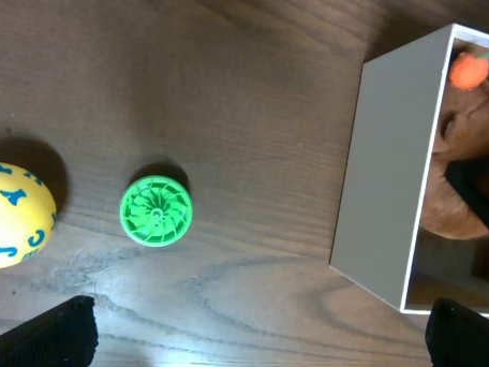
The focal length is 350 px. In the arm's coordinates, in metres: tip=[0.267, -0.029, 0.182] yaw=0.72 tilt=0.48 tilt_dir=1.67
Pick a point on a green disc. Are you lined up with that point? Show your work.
Green disc: pixel (154, 210)
Where the gripper would land: (188, 223)
Offset right in the image ≈ -0.024 m
Offset up in the image ≈ 0.010 m
Image right, in the arm's axes = (cos(yaw), sin(yaw)) = (cos(0.72), sin(0.72)) = (0.752, 0.659)
Image up, in the arm's axes = (-sin(yaw), cos(yaw)) = (-0.659, 0.752)
Move = offset right * image right + offset up * image up = -0.024 * (0.752, 0.659) + 0.010 * (-0.659, 0.752) = (-0.025, -0.008) m
Goal = tip + move = (0.267, -0.029) + (-0.025, -0.008) = (0.242, -0.037) m
Length of the move = sqrt((-0.025)^2 + (-0.008)^2) = 0.026 m
Lined up (within 0.02 m)? 0.026 >= 0.02, so no
